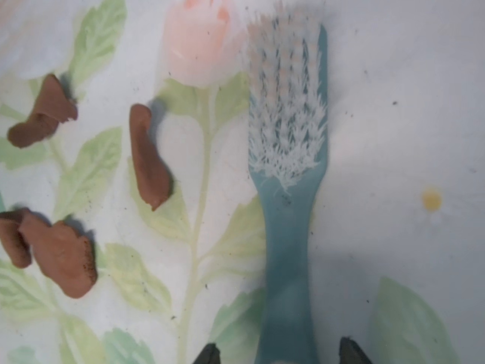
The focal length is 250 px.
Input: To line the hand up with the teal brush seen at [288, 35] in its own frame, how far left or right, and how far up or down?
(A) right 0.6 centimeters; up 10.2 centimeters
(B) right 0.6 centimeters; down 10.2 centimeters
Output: A
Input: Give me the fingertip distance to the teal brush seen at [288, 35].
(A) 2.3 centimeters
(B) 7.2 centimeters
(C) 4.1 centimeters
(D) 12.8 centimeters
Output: D
